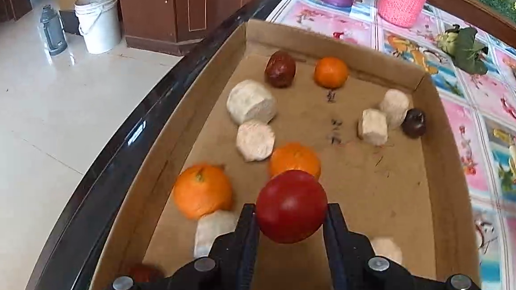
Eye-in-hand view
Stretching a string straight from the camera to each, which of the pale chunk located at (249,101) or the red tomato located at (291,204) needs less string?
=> The red tomato
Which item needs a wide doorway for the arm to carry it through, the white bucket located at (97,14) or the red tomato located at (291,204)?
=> The white bucket
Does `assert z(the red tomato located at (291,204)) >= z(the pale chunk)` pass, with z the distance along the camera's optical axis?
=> No
